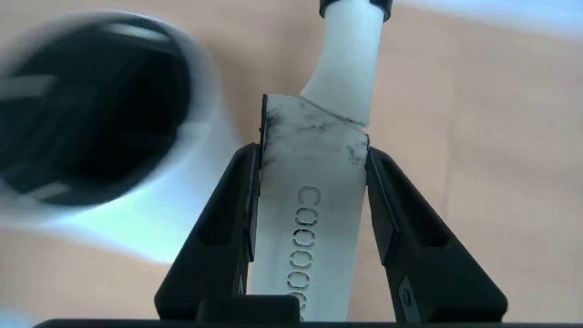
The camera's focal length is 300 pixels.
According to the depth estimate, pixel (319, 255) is 4.8 in from the camera.
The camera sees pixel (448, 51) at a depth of 17.7 in.
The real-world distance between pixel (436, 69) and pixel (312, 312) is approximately 17.3 in.
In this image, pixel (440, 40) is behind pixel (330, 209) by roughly 13.2 in.
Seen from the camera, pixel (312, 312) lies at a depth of 4.9 in.
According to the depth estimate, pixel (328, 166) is 4.7 in from the camera.
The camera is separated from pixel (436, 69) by 17.7 in.
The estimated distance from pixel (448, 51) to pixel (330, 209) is 17.4 in.
